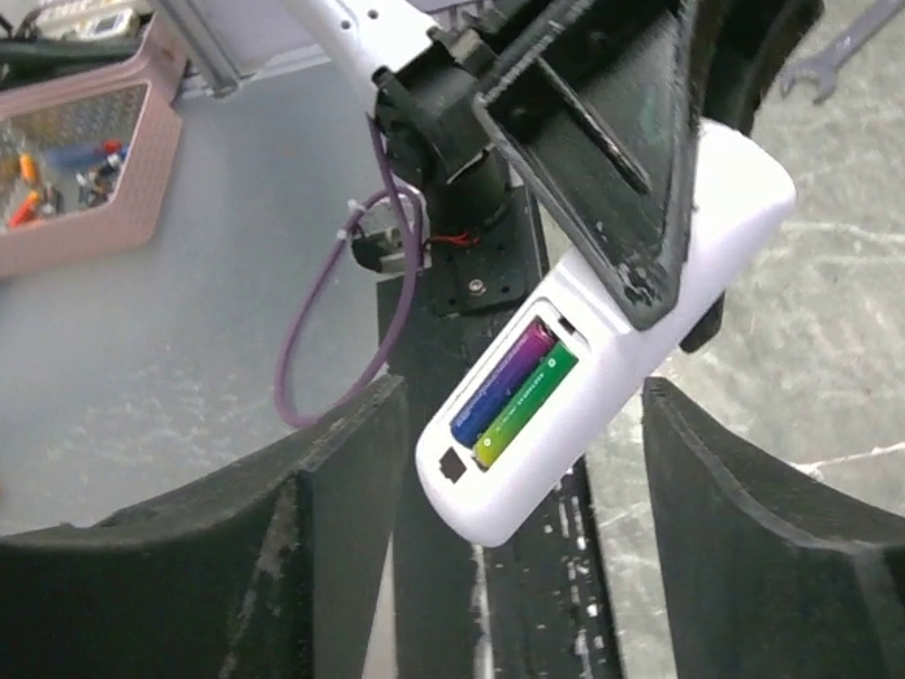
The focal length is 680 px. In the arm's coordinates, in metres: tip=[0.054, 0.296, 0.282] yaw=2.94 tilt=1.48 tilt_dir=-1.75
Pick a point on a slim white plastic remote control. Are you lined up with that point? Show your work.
Slim white plastic remote control: at (561, 372)
Going straight down, the gripper lands at: (564, 474)
Error right in the image ≈ 0.003 m
Error up in the image ≈ 0.022 m
Image right, in the arm's axes = (cos(yaw), sin(yaw)) = (cos(2.94), sin(2.94)) = (-0.980, 0.200)
Image up, in the arm's axes = (-sin(yaw), cos(yaw)) = (-0.200, -0.980)
Move = error right * image right + error up * image up = 0.003 * (-0.980, 0.200) + 0.022 * (-0.200, -0.980) = (-0.007, -0.021) m
New position = tip + move = (0.054, 0.296) + (-0.007, -0.021) = (0.047, 0.275) m
Length of the move = sqrt((-0.007)^2 + (-0.021)^2) = 0.022 m
Lined up (within 0.02 m)? 0.022 >= 0.02, so no
